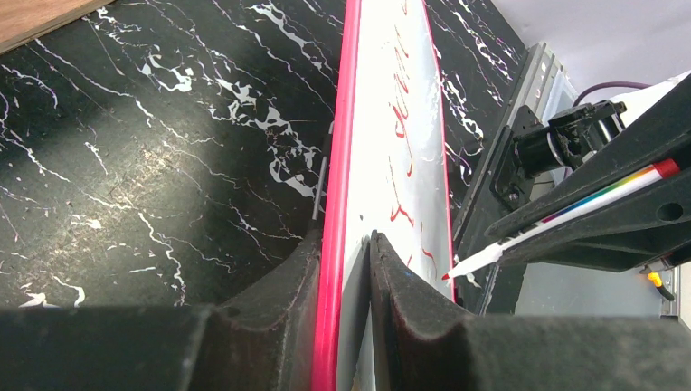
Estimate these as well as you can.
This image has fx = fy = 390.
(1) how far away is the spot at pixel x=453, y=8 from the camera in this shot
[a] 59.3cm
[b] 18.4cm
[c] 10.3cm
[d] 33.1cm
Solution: [a] 59.3cm
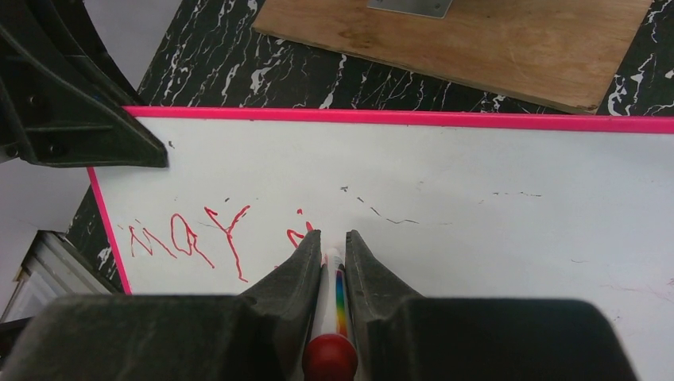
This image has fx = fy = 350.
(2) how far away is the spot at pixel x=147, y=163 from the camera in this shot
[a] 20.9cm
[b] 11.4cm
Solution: [a] 20.9cm
